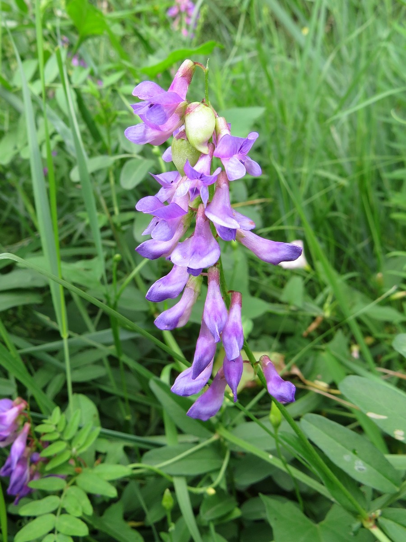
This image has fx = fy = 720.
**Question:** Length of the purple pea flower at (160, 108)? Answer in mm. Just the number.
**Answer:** 18

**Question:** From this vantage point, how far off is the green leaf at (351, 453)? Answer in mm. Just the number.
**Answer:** 146

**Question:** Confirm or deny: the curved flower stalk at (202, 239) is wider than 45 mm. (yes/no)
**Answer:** No

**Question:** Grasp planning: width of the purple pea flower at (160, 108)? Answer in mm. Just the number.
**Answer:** 11

